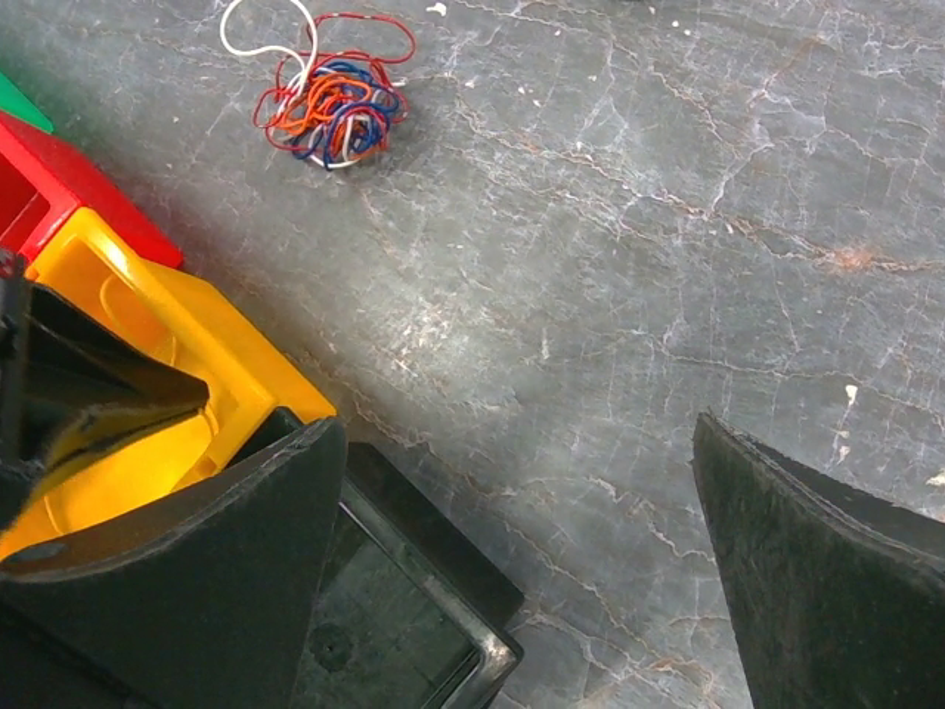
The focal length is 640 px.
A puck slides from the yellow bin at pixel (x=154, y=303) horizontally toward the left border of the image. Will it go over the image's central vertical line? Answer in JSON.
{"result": "no"}
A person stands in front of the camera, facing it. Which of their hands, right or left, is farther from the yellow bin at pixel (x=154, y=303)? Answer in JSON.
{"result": "left"}
